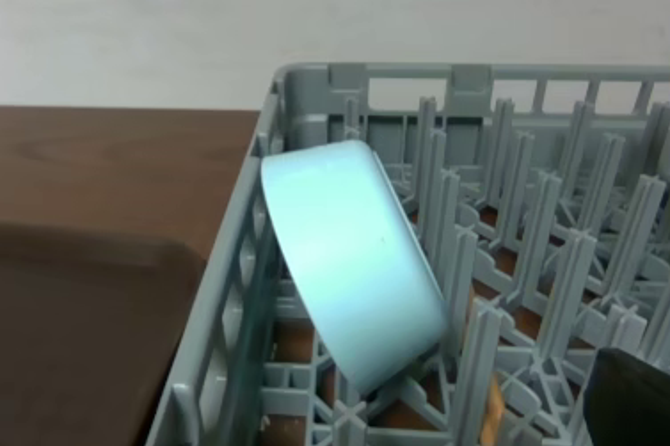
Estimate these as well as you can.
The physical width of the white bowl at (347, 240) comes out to 5.1 centimeters.
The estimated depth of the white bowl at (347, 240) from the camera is 22.3 centimeters.
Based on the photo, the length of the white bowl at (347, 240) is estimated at 10.4 centimeters.
